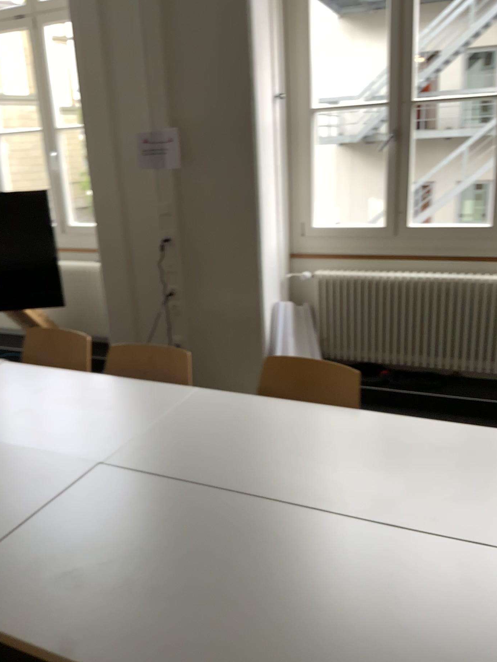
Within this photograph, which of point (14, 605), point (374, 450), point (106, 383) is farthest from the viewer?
point (106, 383)

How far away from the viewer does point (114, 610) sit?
1165 mm

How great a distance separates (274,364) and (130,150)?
197cm

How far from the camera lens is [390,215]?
3.73 m

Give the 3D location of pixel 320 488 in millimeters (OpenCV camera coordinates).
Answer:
(190, 416, 1542)

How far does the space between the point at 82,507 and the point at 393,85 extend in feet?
9.87

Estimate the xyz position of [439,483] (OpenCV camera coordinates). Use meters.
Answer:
(0.50, 0.40, 1.54)

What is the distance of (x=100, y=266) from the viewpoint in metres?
3.96

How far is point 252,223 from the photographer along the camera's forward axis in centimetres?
353

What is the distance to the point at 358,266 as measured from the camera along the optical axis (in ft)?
12.6

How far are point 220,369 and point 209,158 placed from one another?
133 cm

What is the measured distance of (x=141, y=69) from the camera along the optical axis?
3.40 m

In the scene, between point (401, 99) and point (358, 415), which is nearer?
point (358, 415)

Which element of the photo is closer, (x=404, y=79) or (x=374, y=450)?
(x=374, y=450)

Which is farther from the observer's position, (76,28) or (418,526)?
(76,28)

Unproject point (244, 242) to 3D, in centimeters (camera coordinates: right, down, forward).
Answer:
(-2, -54, 355)

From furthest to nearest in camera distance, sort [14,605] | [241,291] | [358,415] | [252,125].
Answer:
1. [241,291]
2. [252,125]
3. [358,415]
4. [14,605]

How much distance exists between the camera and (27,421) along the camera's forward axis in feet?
6.65

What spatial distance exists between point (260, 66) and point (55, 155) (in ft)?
6.13

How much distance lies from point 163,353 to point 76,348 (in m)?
0.48

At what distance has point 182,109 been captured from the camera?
344 centimetres

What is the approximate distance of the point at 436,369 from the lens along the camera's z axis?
377 cm

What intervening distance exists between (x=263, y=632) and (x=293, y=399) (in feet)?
3.98
